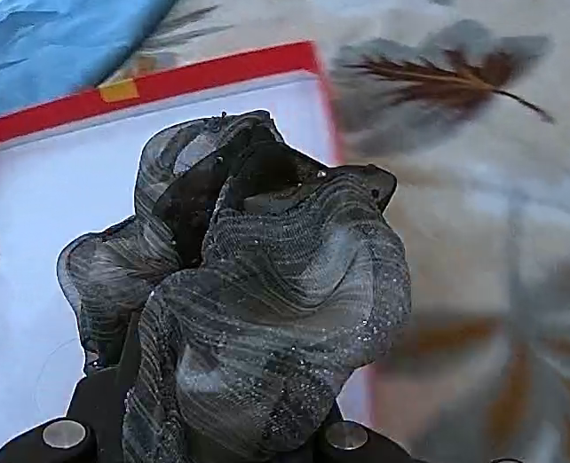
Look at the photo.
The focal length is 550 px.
**Question:** How far into the scene is the spot at (365,67), counting from the camera? (in inches)
**Answer:** 13.8 in

**Question:** Between the spot at (8,393) and the spot at (387,84), which is at greater depth?
**Answer:** the spot at (387,84)

**Question:** Camera distance of the spot at (569,121)? (in inches)
**Answer:** 10.9 in

**Question:** Which of the spot at (550,260) and the spot at (282,121) is at the front, depth-wise?
**Answer:** the spot at (550,260)

